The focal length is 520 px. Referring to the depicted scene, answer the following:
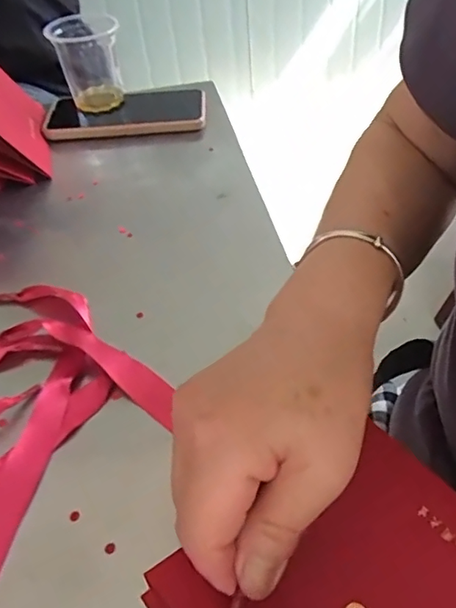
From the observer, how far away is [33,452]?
28.7 centimetres

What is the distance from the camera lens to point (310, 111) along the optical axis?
2025 millimetres

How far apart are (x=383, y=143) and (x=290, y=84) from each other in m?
1.78

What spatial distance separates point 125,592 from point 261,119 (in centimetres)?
194.5

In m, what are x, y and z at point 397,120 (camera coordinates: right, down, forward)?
(0.108, -0.117, 0.326)

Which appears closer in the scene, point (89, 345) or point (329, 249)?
point (329, 249)

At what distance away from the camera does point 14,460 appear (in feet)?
0.93

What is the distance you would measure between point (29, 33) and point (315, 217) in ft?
5.03

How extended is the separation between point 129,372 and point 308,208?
6.407 ft

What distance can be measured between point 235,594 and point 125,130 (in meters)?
0.44

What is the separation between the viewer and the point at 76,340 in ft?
1.08

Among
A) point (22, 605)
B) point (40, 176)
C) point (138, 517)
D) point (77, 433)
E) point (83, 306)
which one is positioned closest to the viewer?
point (22, 605)

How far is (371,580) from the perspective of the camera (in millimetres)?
226

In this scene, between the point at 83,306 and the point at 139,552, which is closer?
the point at 139,552

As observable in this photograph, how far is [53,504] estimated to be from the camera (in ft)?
0.89

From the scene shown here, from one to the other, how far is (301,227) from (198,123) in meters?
1.72

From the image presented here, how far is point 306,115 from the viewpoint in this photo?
203.1 cm

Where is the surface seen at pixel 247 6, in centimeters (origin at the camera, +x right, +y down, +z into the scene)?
(6.6, -102.0, 175.2)

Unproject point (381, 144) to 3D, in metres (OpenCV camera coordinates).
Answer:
(0.098, -0.102, 0.327)

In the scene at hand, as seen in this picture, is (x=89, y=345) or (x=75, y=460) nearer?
(x=75, y=460)

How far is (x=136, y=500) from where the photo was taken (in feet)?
0.89

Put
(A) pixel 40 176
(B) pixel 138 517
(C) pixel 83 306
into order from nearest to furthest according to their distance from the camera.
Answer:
(B) pixel 138 517, (C) pixel 83 306, (A) pixel 40 176

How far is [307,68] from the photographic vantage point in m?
1.93
